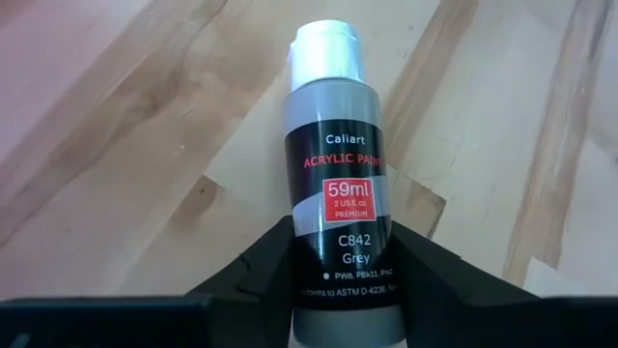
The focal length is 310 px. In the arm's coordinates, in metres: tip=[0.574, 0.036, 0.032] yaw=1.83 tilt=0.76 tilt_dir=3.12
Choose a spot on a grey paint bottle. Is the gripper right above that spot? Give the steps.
Grey paint bottle: at (337, 184)
Going straight down, the gripper lands at: (340, 231)
Offset right in the image ≈ -0.009 m
Offset up in the image ≈ 0.008 m
Image right, in the arm's axes = (cos(yaw), sin(yaw)) = (cos(1.83), sin(1.83)) = (-0.256, 0.967)
Image up, in the arm's axes = (-sin(yaw), cos(yaw)) = (-0.967, -0.256)
Move = offset right × image right + offset up × image up = -0.009 × (-0.256, 0.967) + 0.008 × (-0.967, -0.256) = (-0.005, -0.011) m
New position = tip + move = (0.574, 0.036) + (-0.005, -0.011) = (0.569, 0.025) m
Length of the move = √((-0.005)² + (-0.011)²) = 0.012 m
Lined up (within 0.02 m)? 0.012 < 0.02, so yes
